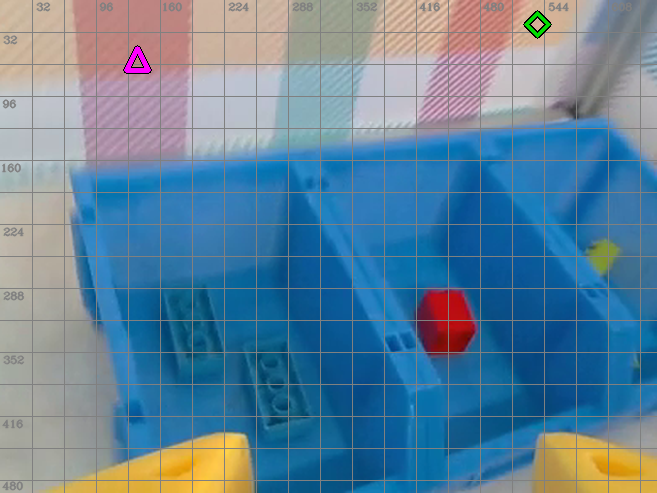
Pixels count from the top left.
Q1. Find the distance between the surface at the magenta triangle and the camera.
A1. around 54.7 centimetres

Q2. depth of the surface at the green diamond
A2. around 71.4 centimetres

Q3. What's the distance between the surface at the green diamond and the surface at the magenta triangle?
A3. around 43.4 centimetres

